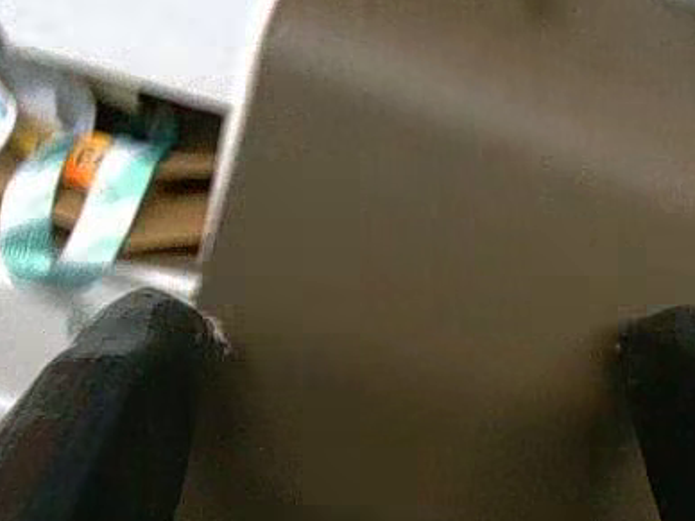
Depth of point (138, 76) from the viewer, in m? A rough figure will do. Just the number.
0.30
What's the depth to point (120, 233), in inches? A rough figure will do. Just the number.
13
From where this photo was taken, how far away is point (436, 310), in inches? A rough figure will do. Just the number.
4
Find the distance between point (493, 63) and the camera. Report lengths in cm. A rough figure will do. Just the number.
10
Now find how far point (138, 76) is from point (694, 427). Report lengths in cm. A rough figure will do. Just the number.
27
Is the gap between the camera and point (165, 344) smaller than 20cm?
Yes.
